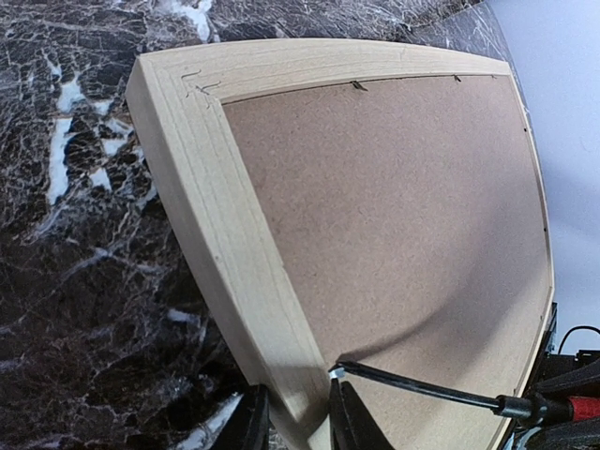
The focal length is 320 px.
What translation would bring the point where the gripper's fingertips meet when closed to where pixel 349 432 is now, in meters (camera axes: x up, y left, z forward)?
(0.005, -0.011, -0.028)

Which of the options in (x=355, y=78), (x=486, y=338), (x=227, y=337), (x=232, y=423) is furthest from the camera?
(x=486, y=338)

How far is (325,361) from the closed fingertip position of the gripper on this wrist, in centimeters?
1.6

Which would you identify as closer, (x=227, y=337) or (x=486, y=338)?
(x=227, y=337)

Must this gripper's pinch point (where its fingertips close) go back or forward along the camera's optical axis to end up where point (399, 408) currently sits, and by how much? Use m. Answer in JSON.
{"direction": "forward", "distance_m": 0.034}

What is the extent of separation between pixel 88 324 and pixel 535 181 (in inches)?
17.79

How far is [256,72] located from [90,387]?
0.11 m

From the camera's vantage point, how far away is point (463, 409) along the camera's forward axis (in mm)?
166

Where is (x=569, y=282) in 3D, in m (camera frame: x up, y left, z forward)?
(-0.125, -0.614, 0.518)

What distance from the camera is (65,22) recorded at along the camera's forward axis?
7.4 cm

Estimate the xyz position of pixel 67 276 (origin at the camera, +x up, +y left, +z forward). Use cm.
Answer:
(-1.4, 6.3, 7.5)

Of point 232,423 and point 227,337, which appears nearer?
point 232,423

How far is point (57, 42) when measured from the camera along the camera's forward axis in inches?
2.87

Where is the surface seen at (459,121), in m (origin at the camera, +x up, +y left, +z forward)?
(0.067, -0.108, 0.180)

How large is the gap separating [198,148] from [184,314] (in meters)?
0.05

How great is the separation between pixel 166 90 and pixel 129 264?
0.05 meters

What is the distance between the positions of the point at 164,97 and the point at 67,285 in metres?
0.06

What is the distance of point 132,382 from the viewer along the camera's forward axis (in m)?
0.08

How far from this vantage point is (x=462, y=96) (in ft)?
0.62

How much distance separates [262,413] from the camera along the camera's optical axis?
3.00 inches

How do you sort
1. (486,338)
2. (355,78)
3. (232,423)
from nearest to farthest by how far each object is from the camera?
(232,423), (355,78), (486,338)

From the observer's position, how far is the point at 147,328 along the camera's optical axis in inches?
3.44

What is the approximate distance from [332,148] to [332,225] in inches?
1.08

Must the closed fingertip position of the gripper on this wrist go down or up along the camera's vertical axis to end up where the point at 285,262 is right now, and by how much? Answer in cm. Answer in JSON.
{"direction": "up", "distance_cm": 4.3}

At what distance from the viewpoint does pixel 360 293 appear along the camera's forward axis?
114 millimetres

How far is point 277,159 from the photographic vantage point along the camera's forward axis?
3.82 inches

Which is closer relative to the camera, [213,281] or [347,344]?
[213,281]
